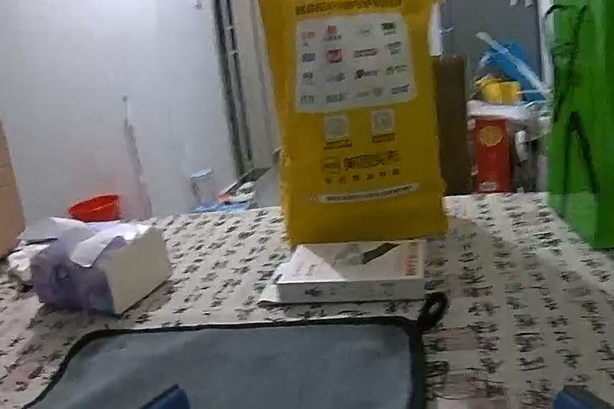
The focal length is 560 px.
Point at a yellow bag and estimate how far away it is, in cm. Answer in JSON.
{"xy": [344, 28], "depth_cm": 51.0}
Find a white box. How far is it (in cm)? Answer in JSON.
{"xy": [353, 270], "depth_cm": 51.7}
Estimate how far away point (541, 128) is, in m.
2.025
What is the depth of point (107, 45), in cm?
267.3
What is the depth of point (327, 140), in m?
0.560
